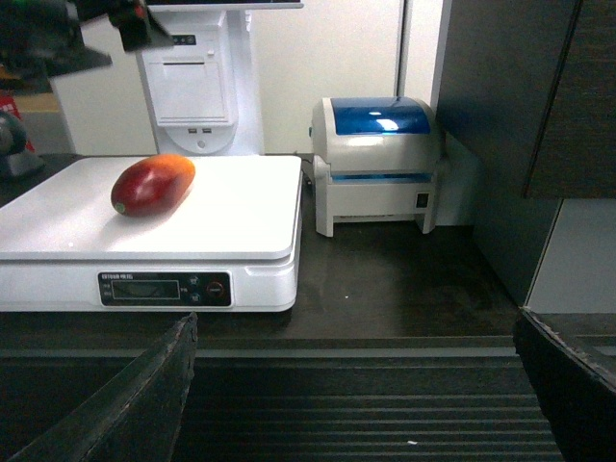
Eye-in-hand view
How far off is the point at [414, 210] from the point at [213, 364], in m?

0.325 m

From where the camera stands, is the point at [454, 412] or the point at [157, 374] closer?

the point at [157, 374]

What's the range from the camera to the point at [219, 286], in m?

0.378 m

